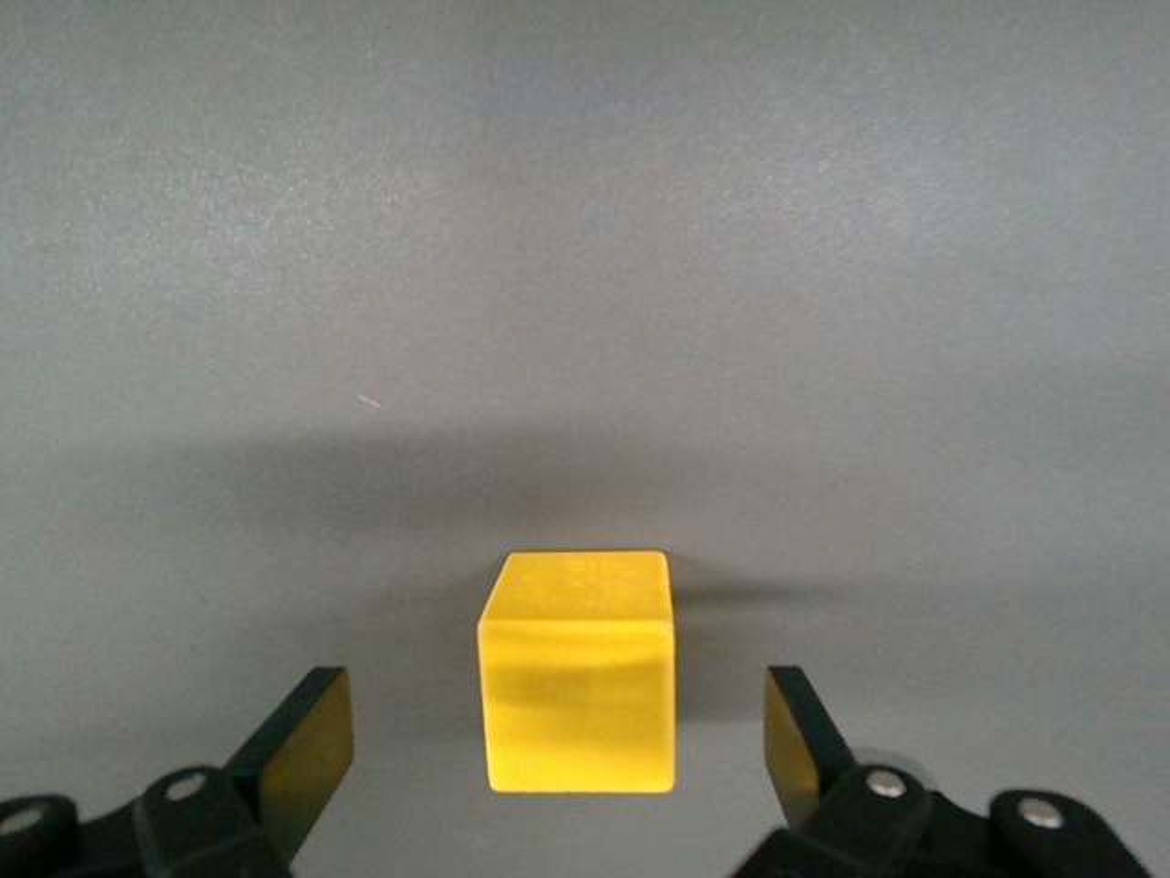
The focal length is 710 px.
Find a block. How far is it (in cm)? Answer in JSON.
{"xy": [574, 666], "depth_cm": 16.4}
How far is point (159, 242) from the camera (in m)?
0.204
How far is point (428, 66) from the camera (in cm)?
19.4
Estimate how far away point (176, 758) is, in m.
0.236
